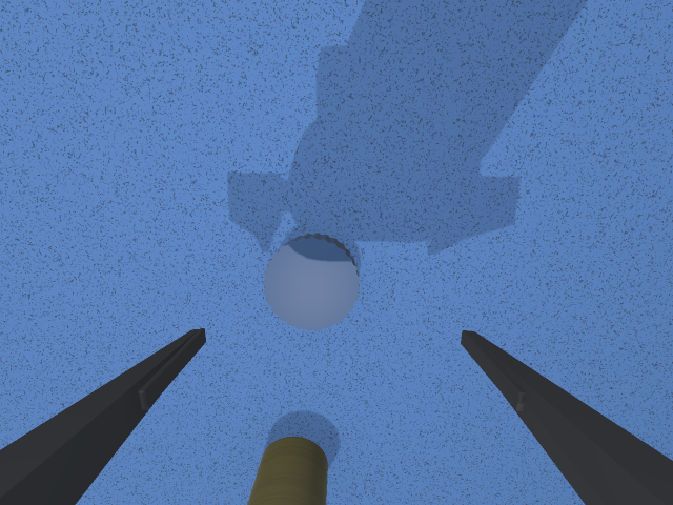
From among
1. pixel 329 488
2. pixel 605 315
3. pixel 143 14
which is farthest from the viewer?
pixel 329 488

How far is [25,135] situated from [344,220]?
0.614ft

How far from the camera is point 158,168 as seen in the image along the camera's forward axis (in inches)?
5.88

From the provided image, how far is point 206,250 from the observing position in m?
0.157

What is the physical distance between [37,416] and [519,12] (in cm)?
38.5

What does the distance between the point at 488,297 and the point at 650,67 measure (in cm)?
14.7

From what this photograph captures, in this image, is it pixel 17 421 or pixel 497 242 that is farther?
pixel 17 421

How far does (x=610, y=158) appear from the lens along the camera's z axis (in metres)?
0.146

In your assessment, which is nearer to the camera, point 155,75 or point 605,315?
point 155,75

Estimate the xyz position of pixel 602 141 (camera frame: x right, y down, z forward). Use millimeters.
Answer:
(148, -62, 145)

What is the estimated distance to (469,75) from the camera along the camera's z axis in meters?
0.140

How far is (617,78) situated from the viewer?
5.47 inches

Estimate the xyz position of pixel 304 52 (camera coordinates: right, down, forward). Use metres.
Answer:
(-0.017, -0.107, 0.138)

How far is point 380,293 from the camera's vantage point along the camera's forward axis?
0.161 metres

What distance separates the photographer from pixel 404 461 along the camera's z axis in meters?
0.181

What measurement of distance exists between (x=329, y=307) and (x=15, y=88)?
0.211m

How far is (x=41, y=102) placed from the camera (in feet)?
0.473

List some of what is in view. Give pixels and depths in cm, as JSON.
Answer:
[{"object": "cap", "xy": [311, 282], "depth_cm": 13.5}]
